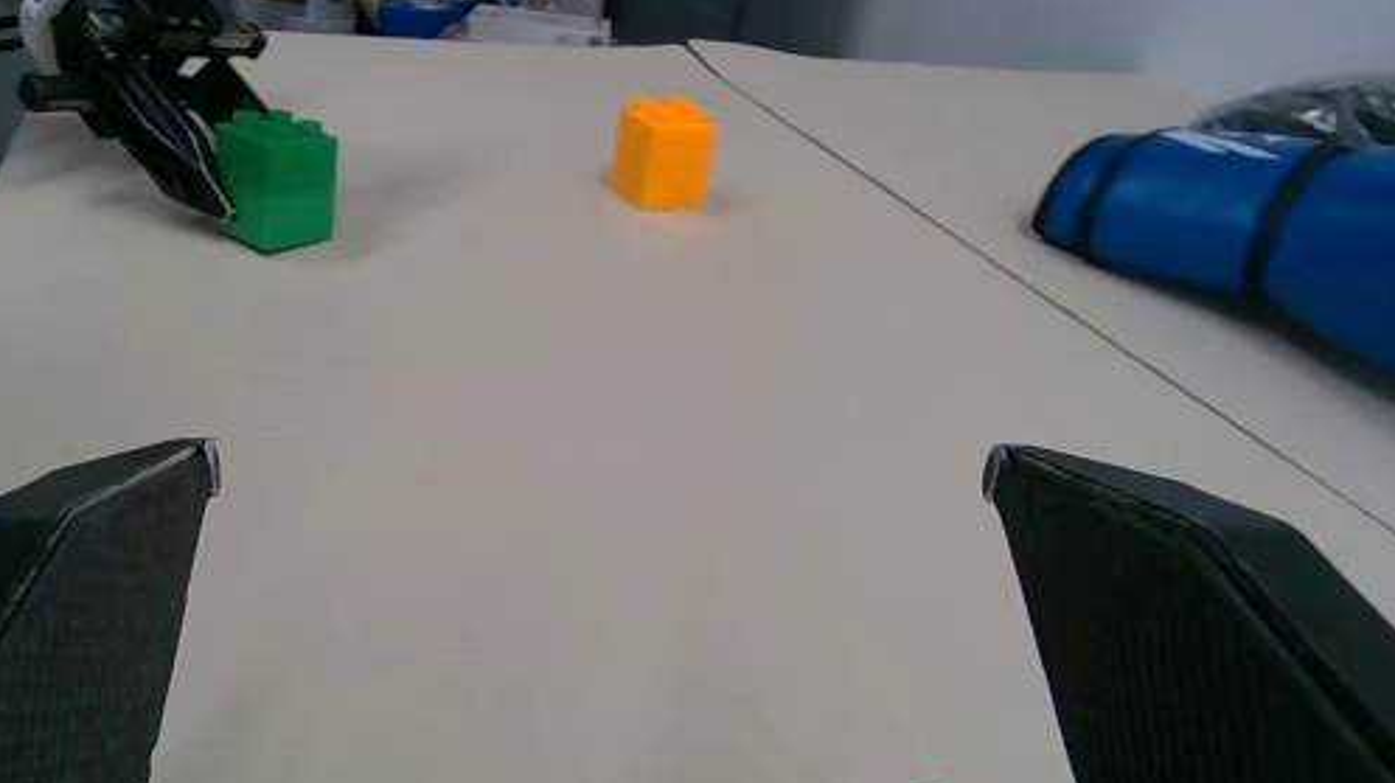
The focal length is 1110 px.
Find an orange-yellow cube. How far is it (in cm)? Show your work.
Location: (663, 152)
Endpoints: (656, 212), (671, 92)
Size in pixels = sqrt((671 - 656)^2 + (212 - 92)^2) = 121 px
Physical size: about 5.1 cm
Distance from the camera = focal length * physical size / size in pixels = 1110 * 5.1 / 121 = 46.8 cm
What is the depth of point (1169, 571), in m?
0.075
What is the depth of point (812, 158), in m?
0.567
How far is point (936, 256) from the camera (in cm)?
46.6
